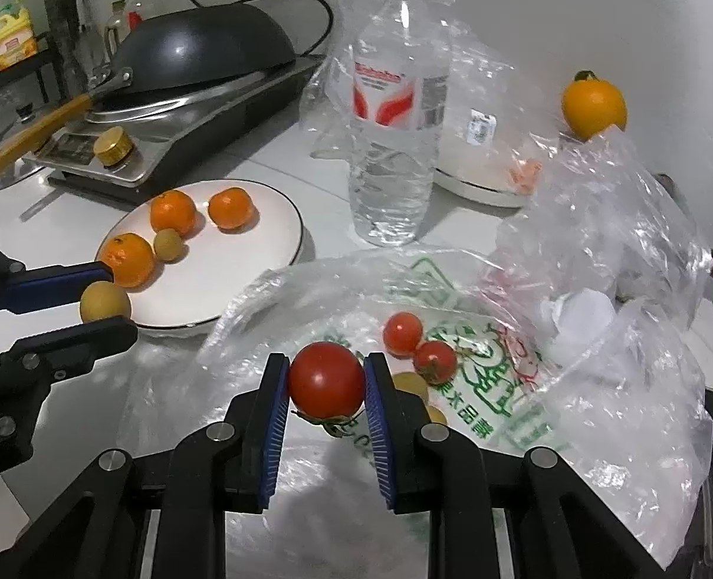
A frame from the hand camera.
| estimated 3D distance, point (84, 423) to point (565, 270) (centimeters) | 33.0 |
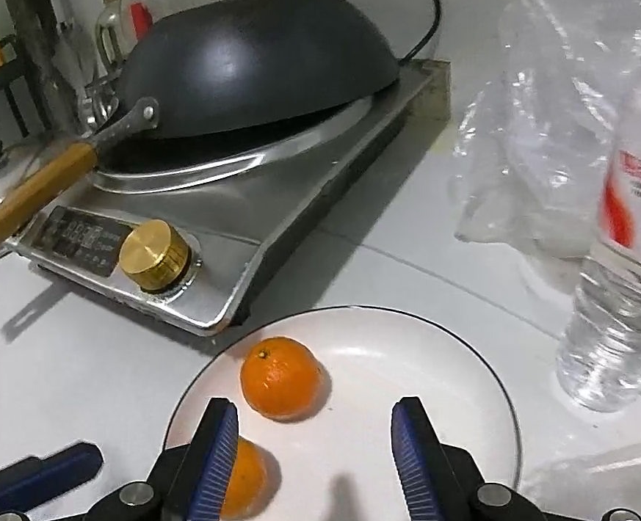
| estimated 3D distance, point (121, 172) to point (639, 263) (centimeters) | 35.3 |
